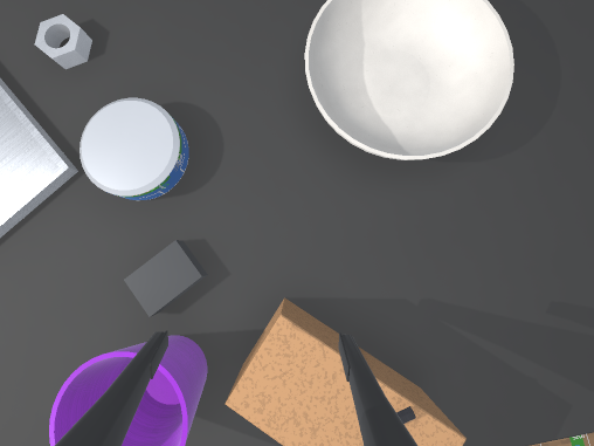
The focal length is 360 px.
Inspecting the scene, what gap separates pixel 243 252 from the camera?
1.043 feet

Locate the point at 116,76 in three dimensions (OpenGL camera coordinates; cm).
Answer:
(-17.3, 14.0, -33.0)

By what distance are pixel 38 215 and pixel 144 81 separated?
0.157 m

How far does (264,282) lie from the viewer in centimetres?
31.6

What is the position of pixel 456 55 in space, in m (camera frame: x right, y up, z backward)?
(0.143, 0.150, -0.319)

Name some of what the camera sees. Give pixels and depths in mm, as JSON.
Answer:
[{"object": "bowl", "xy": [408, 62], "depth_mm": 328}, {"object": "block", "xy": [165, 278], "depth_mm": 296}, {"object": "can", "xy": [133, 150], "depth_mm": 289}, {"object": "cup", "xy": [153, 412], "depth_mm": 290}, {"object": "box", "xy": [320, 403], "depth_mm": 229}]

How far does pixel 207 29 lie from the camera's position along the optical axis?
13.15 inches

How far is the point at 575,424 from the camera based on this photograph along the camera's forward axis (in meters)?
0.309

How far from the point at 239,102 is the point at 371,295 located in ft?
0.692

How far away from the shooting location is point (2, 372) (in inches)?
12.16

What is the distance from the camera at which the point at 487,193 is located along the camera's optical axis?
12.72 inches

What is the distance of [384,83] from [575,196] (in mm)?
194

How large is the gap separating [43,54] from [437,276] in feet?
1.386

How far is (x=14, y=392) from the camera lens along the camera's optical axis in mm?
308

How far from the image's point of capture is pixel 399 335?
313 mm
